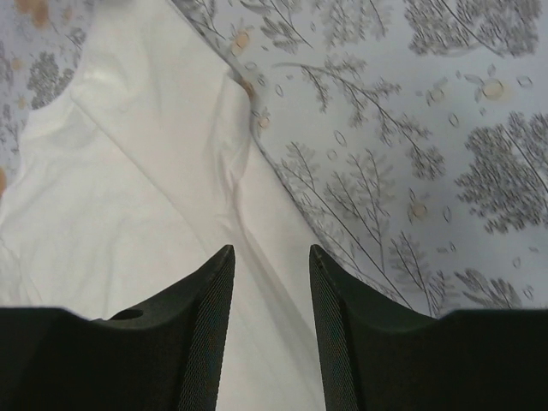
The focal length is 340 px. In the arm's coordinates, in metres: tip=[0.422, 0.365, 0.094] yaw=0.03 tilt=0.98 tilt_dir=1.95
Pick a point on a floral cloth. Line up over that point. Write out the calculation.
Floral cloth: at (400, 124)
Spot straight below the gripper: (325, 241)
Gap right in the image ≈ 0.046 m
Gap up in the image ≈ 0.069 m
Image right, in the arm's axes = (cos(yaw), sin(yaw)) = (cos(0.03), sin(0.03)) = (1.000, 0.030)
Image up, in the arm's axes = (-sin(yaw), cos(yaw)) = (-0.030, 1.000)
Move = gap right × image right + gap up × image up = 0.046 × (1.000, 0.030) + 0.069 × (-0.030, 1.000) = (0.044, 0.070) m
Target = tip + move = (0.422, 0.365) + (0.044, 0.070) = (0.466, 0.435) m
Distance to move = √(0.044² + 0.070²) = 0.083 m
Lined up to begin with (within 0.02 m)? 0.083 ≥ 0.02, so no
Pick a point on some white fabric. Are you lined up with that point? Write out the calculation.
White fabric: at (145, 175)
Spot straight below the gripper: (325, 241)
Gap right in the image ≈ -0.159 m
Gap up in the image ≈ 0.052 m
Image right, in the arm's axes = (cos(yaw), sin(yaw)) = (cos(0.03), sin(0.03)) = (1.000, 0.030)
Image up, in the arm's axes = (-sin(yaw), cos(yaw)) = (-0.030, 1.000)
Move = gap right × image right + gap up × image up = -0.159 × (1.000, 0.030) + 0.052 × (-0.030, 1.000) = (-0.161, 0.047) m
Target = tip + move = (0.422, 0.365) + (-0.161, 0.047) = (0.261, 0.412) m
Distance to move = √((-0.161)² + 0.047²) = 0.168 m
Lined up (within 0.02 m)? 0.168 ≥ 0.02, so no
